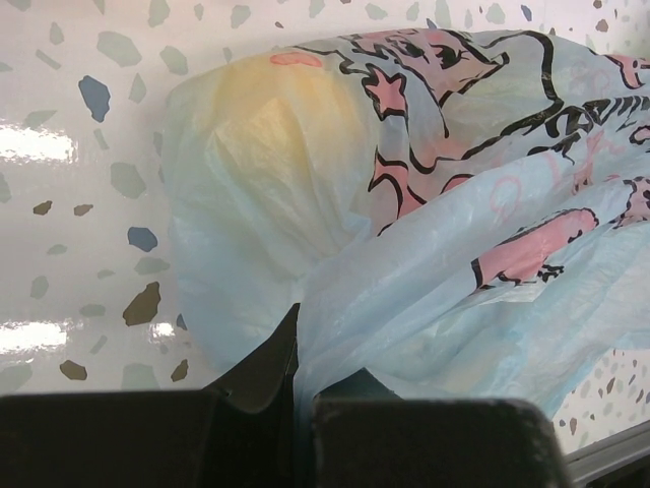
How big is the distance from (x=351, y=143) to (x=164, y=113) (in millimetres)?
105

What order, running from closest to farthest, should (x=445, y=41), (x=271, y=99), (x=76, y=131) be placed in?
1. (x=271, y=99)
2. (x=76, y=131)
3. (x=445, y=41)

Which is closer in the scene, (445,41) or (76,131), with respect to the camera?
(76,131)

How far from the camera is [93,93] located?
0.194m

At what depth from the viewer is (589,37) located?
37.3 centimetres

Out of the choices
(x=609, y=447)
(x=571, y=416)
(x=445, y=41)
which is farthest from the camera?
(x=609, y=447)

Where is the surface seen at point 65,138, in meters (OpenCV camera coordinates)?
(-0.130, -0.053, 0.191)

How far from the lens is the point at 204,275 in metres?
0.216

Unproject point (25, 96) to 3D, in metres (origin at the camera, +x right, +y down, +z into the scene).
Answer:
(-0.142, -0.070, 0.182)

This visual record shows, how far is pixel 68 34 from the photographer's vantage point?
18.7cm

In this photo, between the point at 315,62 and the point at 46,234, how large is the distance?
0.504ft

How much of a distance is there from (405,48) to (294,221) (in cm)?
12.2

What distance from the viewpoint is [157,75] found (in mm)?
207

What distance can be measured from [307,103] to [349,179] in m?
0.038

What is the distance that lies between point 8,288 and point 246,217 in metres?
0.117

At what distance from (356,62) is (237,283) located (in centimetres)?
13.0

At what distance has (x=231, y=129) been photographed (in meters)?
0.169

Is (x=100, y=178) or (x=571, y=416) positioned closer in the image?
(x=100, y=178)

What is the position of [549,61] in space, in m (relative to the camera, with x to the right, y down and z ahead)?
(0.122, -0.104, 0.219)

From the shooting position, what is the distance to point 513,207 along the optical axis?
5.04 inches

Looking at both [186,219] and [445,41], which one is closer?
[186,219]

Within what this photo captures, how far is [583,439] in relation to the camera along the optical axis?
42.9 cm

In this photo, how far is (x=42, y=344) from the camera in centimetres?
19.4
